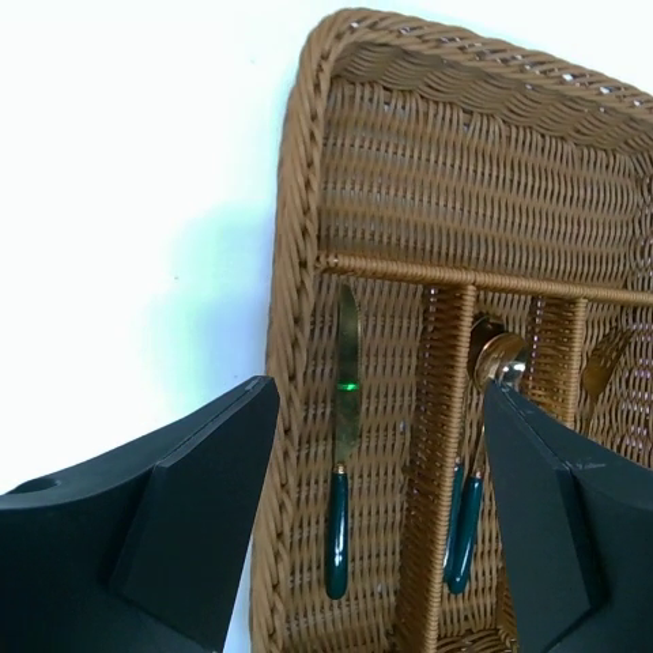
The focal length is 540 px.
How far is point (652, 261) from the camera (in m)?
0.392
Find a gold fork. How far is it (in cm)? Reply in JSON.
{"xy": [604, 359], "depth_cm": 39.6}
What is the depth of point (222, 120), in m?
0.286
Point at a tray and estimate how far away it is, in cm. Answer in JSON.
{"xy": [468, 173], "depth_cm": 34.5}
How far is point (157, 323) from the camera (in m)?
0.283
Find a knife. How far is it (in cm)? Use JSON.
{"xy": [347, 397], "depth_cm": 32.4}
